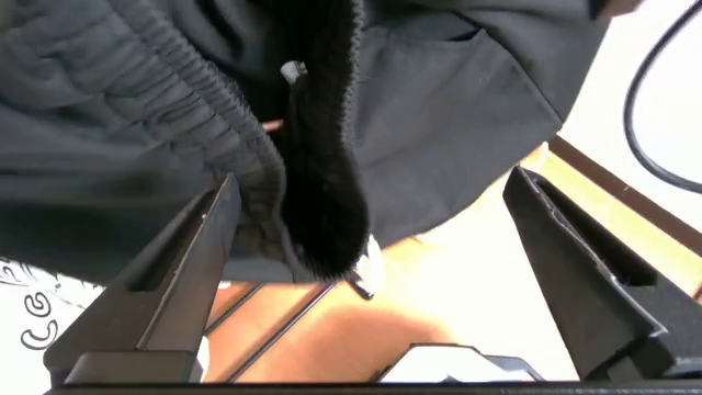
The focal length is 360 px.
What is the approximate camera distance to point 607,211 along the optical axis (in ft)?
4.558

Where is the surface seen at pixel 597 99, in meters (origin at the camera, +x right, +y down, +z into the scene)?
(0.880, -0.349, 1.238)

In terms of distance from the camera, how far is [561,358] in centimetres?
104.9

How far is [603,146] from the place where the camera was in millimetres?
1338

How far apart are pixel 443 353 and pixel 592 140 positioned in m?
1.052

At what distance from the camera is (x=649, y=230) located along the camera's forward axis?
1349 mm

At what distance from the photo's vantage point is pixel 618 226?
1354mm

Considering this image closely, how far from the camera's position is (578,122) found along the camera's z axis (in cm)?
134.2

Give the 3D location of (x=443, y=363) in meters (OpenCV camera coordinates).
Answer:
(0.233, 0.392, 0.848)

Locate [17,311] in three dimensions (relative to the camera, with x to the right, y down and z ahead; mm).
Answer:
(-325, 111, 352)

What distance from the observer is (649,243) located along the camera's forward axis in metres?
1.328

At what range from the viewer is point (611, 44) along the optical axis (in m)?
1.086

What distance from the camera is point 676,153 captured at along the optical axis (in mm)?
1178
